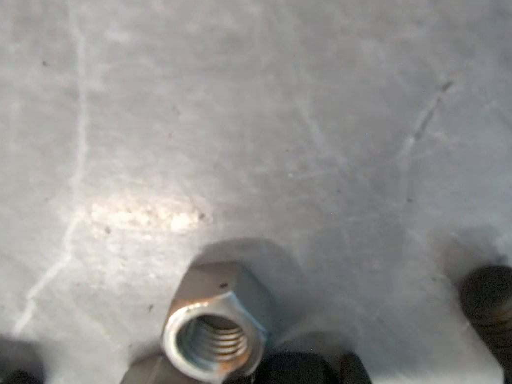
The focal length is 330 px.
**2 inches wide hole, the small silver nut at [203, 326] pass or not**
Yep.

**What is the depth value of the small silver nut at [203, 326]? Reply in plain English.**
3.3 inches, roughly.

